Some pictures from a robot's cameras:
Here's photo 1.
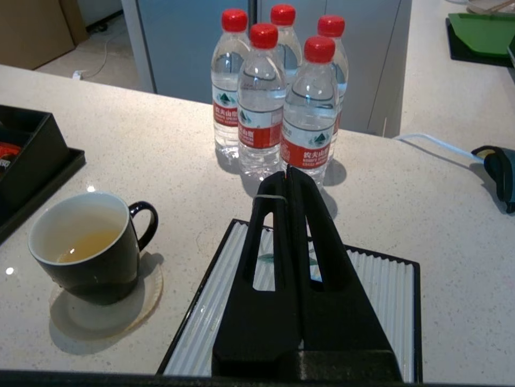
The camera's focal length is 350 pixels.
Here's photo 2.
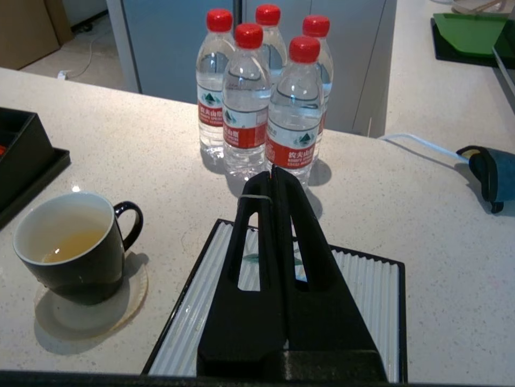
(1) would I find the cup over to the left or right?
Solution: Left
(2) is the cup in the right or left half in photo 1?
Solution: Left
